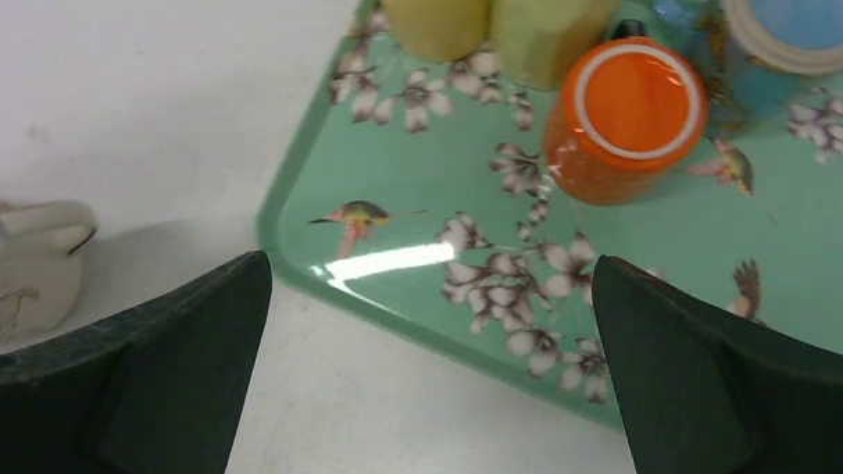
Question: I want to know the distance between the gripper fingertips and the green flowered tray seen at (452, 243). Answer in a sentence.
Answer: The green flowered tray is located 0.238 metres from the end effector's fingertips.

Question: I want to know the distance between the gripper fingertips and the orange cup. Answer in a sentence.
Answer: The orange cup is located 0.206 metres from the end effector's fingertips.

Question: I want to know the distance between the gripper fingertips and the mug seen at (45, 237). Answer in a sentence.
Answer: The mug seen at (45, 237) is located 0.316 metres from the end effector's fingertips.

